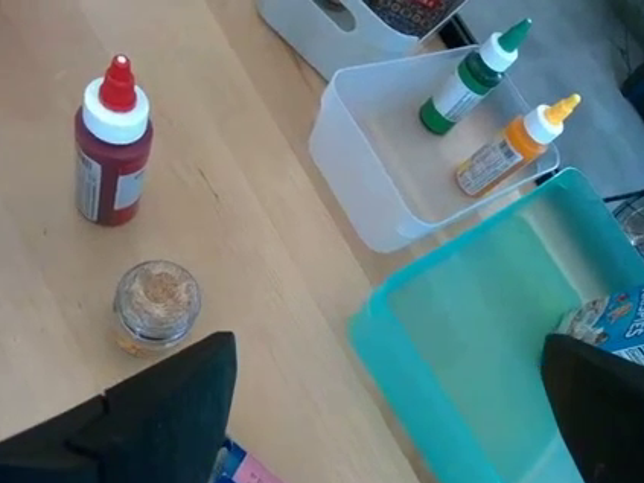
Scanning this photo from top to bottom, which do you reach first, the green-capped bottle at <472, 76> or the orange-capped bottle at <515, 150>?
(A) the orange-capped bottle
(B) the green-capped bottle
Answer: B
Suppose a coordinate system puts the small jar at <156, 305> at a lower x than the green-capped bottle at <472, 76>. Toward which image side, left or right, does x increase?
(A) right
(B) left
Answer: A
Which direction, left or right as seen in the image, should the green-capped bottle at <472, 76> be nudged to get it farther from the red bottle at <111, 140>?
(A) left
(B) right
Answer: B
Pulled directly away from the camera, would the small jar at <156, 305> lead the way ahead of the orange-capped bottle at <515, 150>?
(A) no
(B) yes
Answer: A
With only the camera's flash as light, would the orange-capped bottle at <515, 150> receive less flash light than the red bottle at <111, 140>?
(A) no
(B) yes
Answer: B
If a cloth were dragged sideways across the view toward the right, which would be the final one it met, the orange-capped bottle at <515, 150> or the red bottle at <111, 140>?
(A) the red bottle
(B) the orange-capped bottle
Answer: B
